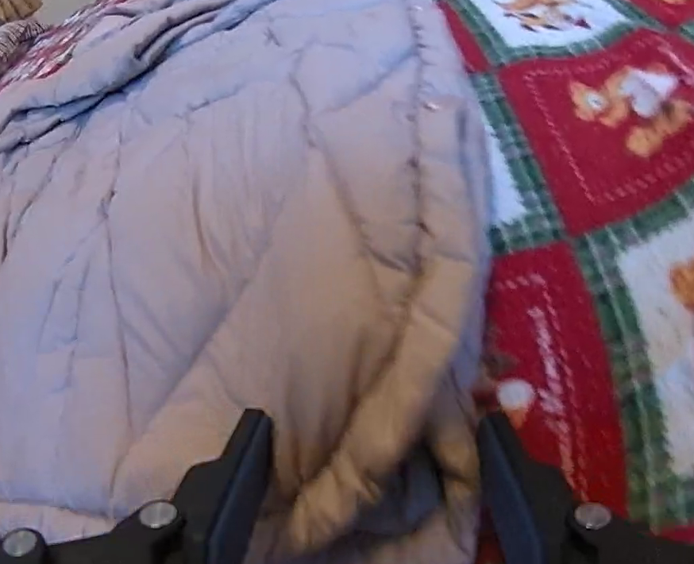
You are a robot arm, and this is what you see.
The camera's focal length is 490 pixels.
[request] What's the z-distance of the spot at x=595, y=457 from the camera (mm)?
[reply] It's 99 mm away.
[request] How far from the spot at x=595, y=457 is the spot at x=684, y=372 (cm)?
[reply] The distance is about 2.9 cm.
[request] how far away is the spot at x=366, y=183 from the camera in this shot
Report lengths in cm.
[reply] Roughly 13.0 cm.
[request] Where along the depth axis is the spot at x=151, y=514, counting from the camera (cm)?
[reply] 7.3 cm.
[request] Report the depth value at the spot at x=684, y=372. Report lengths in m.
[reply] The camera is 0.091 m from the spot at x=684, y=372.
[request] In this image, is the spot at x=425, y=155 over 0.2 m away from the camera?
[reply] No
